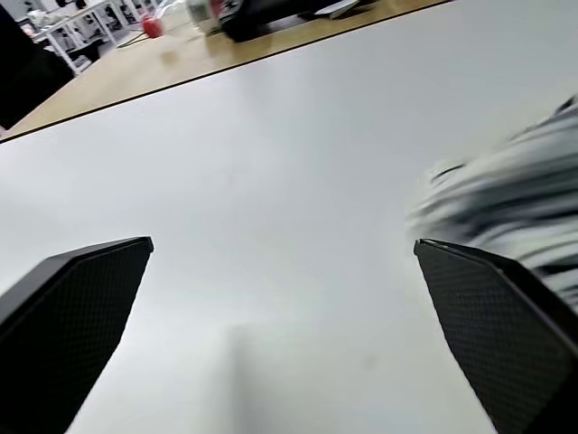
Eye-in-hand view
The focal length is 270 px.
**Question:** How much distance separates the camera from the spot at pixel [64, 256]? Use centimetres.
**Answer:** 6.7

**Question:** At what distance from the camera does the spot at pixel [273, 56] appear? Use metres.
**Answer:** 0.305

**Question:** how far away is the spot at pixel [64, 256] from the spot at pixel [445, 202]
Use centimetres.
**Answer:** 12.7

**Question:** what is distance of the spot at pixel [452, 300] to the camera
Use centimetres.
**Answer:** 7.6

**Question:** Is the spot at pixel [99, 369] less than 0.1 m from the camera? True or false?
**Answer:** True.

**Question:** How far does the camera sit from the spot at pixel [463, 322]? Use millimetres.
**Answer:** 72

